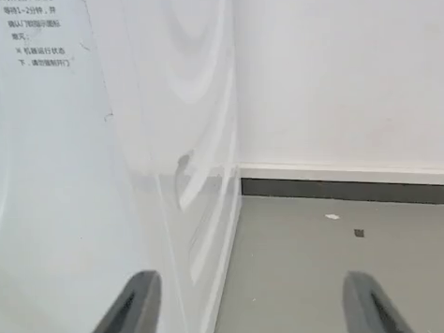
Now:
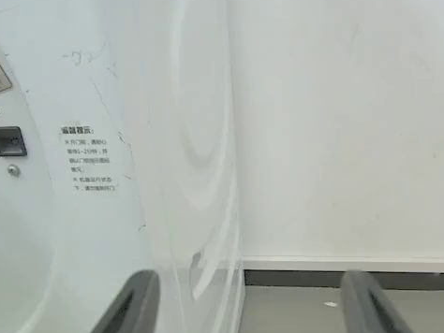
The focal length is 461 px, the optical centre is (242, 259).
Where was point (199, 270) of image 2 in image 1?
[187, 177]
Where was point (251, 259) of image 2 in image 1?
[249, 166]
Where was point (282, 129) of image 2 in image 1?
[287, 13]
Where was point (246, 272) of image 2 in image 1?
[244, 181]
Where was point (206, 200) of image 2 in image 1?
[196, 93]
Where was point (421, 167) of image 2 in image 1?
out of view
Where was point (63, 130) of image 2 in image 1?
out of view
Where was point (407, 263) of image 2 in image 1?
[418, 174]
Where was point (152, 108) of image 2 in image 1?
out of view
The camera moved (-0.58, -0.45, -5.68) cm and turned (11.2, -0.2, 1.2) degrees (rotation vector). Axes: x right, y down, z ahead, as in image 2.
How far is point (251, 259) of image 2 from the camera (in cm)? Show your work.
In image 1: (249, 166)
Lens distortion: small
Without the rotation = (249, 166) rotated by (-11.2, 0.2, -1.2) degrees = (249, 257)
Disparity in x = 249 − 251 = -2 px, too small to triangulate
Depth ≈ 94.9 cm
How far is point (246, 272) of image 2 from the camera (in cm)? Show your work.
In image 1: (244, 181)
Lens distortion: small
Without the rotation = (244, 181) rotated by (-11.2, 0.2, -1.2) degrees = (245, 272)
Disparity in x = 245 − 246 = -1 px, too small to triangulate
Depth ≈ 96.4 cm
